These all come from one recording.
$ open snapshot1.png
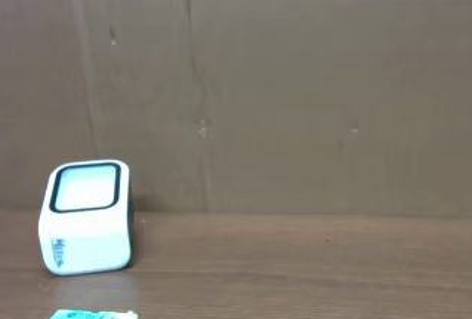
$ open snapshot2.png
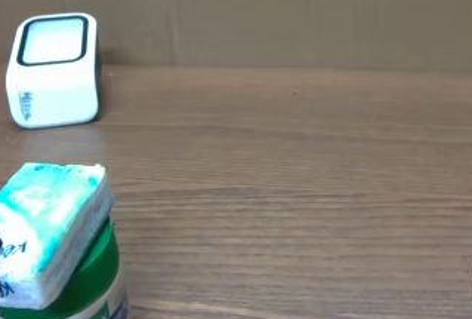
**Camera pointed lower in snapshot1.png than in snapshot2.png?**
no

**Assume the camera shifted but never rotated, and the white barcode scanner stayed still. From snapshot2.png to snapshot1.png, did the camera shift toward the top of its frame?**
yes

